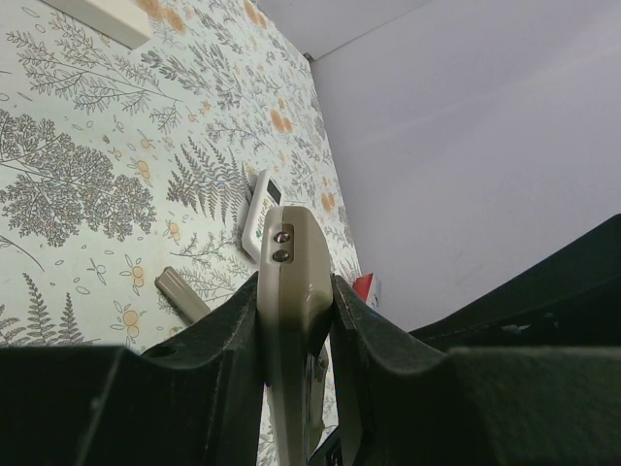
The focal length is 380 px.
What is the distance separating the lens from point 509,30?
0.743 m

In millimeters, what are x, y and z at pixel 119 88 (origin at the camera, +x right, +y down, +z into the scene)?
(-160, -129, 330)

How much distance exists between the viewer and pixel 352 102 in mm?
884

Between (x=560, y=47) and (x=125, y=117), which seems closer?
(x=125, y=117)

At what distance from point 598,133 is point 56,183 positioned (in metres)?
0.823

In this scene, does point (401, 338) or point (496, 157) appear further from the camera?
point (496, 157)

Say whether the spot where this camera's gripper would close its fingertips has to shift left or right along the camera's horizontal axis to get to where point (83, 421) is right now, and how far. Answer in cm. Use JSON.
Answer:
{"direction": "left", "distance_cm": 1.6}

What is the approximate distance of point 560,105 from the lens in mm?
699

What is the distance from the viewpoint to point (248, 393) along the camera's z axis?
0.090 metres

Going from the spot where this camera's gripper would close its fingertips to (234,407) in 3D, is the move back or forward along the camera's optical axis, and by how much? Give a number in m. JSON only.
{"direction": "back", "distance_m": 0.077}

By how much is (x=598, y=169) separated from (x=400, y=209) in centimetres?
35.6

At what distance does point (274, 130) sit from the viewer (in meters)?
0.598

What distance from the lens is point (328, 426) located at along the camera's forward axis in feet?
1.657

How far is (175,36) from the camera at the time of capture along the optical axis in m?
0.425

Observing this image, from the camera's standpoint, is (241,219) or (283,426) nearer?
(283,426)

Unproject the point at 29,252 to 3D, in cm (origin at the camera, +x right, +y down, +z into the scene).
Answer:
(-16.6, 1.0, 22.8)

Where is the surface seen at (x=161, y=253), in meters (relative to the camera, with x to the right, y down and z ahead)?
(-0.120, 0.015, 0.322)

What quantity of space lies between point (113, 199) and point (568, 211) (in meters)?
0.744

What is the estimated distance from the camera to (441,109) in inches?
31.28

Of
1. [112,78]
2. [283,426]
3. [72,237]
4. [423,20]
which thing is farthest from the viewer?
[423,20]

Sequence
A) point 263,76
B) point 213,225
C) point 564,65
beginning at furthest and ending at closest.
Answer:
point 564,65 → point 263,76 → point 213,225

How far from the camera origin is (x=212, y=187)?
413 millimetres

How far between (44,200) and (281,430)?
8.32 inches

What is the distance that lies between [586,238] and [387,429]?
134 mm

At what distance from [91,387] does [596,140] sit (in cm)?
85.9

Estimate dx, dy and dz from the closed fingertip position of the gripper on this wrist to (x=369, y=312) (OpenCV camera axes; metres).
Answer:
(0.019, 0.002, -0.047)

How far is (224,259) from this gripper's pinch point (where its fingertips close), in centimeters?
26.1
